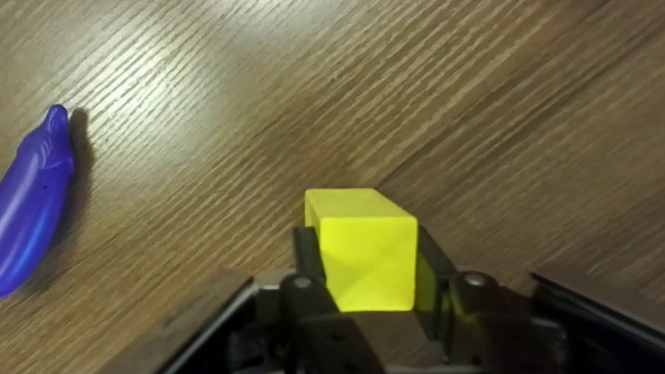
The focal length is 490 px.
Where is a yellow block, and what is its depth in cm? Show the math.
Position in the image: (365, 226)
Edge pixels: (320, 250), (416, 250)
Size in the image = 416 - 320 = 96 px
Physical size ≈ 3.0 cm
Depth = focal length * physical size / size in the image = 490 * 3.0 / 96 = 15.3 cm
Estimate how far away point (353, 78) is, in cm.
20.8
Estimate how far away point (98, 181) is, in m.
0.226
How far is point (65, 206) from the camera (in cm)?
22.9
